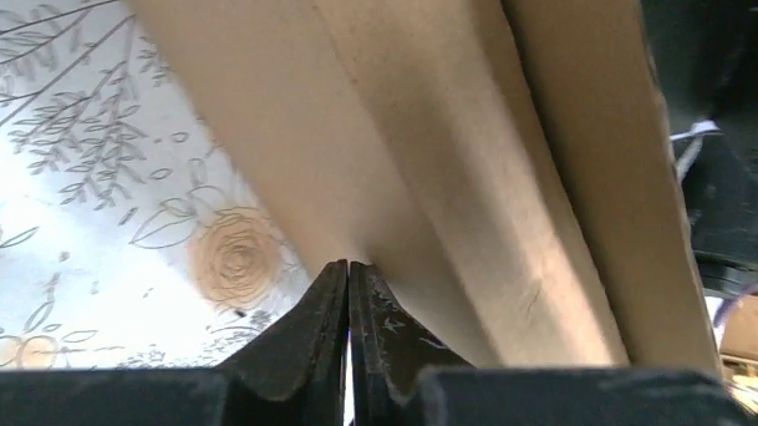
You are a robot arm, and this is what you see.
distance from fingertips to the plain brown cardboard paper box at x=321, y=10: 8 cm
